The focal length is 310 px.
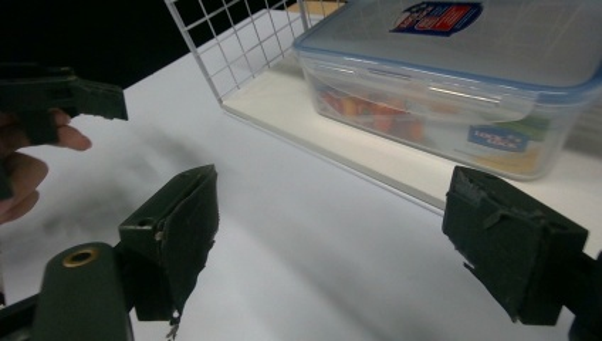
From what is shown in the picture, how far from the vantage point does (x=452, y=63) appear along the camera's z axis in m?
0.172

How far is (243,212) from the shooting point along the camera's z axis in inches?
9.60

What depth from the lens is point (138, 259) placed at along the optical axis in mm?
64

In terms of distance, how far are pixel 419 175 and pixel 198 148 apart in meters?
0.220

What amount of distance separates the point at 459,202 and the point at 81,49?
2.148 ft

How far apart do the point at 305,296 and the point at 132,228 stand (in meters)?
0.144

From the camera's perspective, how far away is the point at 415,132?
216 mm

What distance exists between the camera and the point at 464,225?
8.5 cm

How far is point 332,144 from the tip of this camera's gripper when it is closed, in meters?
0.147

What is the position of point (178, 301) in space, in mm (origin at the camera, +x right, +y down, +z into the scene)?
(-27, 29, 68)

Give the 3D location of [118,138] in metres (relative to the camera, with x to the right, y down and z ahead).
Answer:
(-0.223, -0.039, 0.377)

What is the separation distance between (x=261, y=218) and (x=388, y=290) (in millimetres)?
104

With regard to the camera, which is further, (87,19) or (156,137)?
(87,19)

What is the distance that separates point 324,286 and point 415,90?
131 mm

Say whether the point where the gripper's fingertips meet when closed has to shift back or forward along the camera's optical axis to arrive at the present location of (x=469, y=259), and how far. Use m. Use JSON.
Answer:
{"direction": "back", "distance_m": 0.028}

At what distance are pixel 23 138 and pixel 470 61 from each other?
0.301 meters

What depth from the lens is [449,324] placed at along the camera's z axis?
15.7cm

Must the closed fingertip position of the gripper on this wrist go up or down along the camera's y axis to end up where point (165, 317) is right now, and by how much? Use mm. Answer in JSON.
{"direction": "down", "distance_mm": 26}

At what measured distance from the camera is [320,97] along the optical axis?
26.5cm

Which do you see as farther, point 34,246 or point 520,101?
point 34,246

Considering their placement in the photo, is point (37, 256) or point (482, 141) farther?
point (37, 256)

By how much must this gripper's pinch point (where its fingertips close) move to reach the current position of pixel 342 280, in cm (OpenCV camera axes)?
(1.7, 6.0, 7.4)

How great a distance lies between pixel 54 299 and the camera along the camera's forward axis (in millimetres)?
51

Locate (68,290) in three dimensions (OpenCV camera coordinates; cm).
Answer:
(-4.0, 2.1, 5.3)

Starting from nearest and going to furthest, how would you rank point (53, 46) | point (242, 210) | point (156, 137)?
1. point (242, 210)
2. point (156, 137)
3. point (53, 46)

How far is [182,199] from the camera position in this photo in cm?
7.3

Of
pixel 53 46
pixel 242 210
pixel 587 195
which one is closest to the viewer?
pixel 587 195
